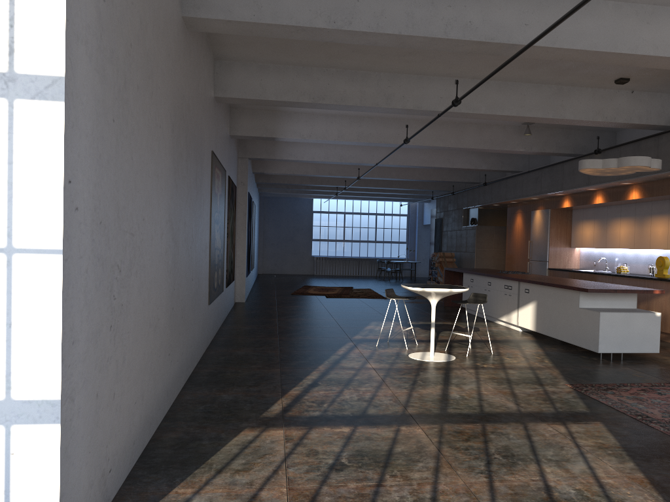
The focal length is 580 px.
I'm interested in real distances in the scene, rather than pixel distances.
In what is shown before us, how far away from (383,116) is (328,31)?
19.1 feet

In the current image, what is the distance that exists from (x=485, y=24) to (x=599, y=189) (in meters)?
7.02

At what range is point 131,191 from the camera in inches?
138

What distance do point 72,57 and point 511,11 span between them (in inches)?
175

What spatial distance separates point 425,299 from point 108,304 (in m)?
13.6

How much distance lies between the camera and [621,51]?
19.0 ft

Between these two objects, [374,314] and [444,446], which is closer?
[444,446]

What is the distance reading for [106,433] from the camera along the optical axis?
3104 millimetres

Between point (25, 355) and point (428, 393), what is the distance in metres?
4.11

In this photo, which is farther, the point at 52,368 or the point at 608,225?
the point at 608,225

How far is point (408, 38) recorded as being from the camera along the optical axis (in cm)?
558

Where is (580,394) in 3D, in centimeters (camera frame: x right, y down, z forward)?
(226, 134, 593)

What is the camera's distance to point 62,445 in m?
2.44

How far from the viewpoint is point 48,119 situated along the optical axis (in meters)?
2.36

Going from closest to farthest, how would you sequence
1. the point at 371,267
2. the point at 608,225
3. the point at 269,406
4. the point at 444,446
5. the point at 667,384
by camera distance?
the point at 444,446, the point at 269,406, the point at 667,384, the point at 608,225, the point at 371,267

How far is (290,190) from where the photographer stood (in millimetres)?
23416

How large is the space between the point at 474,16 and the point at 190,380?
4.63m

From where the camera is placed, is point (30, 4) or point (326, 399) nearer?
point (30, 4)

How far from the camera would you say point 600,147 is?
39.4ft

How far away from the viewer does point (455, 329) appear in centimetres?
1043

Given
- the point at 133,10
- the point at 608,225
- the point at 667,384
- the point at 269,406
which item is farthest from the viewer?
the point at 608,225

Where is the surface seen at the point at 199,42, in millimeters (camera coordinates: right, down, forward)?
(-1774, -2458, 6423)

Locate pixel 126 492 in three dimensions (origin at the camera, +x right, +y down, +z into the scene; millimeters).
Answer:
(-1345, 1323, 3347)
